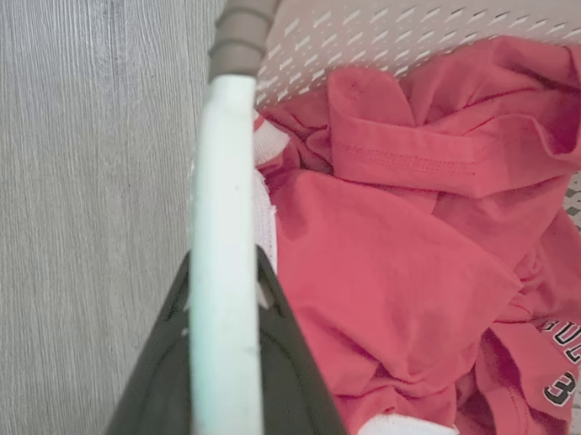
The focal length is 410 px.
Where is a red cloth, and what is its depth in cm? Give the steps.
Position in the image: (436, 266)
Endpoints: (414, 417), (476, 43)
Size in the image = sqrt((476 - 414)**2 + (417 - 43)**2) = 379 px
Actual size ~ 17.2 cm
Depth = focal length * actual size / size in the image = 410 * 17.2 / 379 = 18.6 cm
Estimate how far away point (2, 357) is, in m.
0.407
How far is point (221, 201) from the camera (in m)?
0.073
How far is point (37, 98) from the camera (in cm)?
42.6
